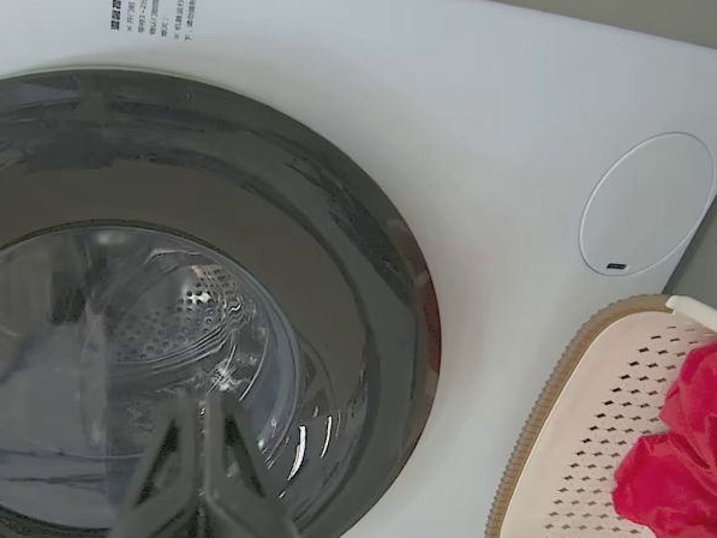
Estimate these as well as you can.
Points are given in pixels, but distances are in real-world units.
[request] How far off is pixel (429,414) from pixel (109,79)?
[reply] 14.1 inches
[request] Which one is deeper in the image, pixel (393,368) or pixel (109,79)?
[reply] pixel (393,368)
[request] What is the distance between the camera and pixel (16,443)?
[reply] 17.8 inches
